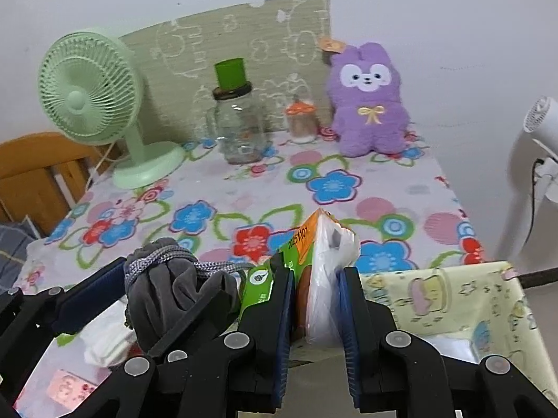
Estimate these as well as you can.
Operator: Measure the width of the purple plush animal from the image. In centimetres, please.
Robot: 12.1 cm
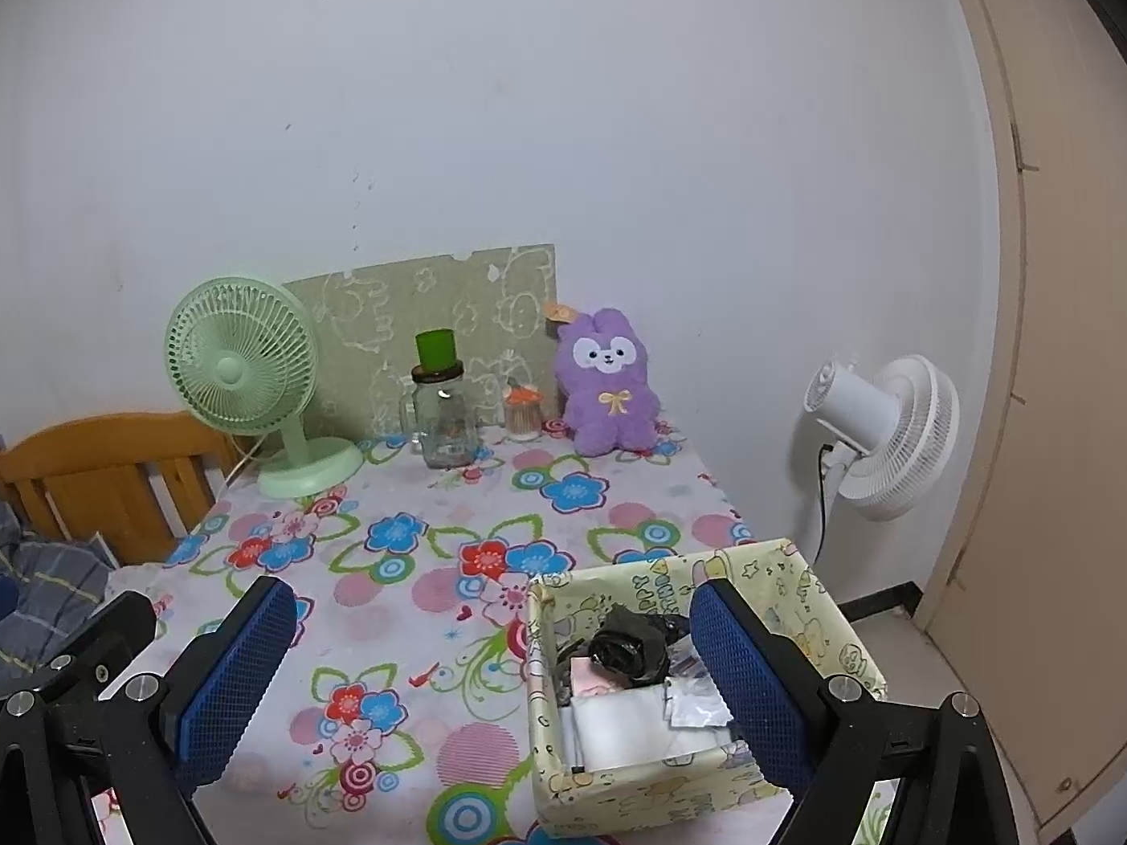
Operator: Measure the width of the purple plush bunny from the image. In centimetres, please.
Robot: 11.9 cm
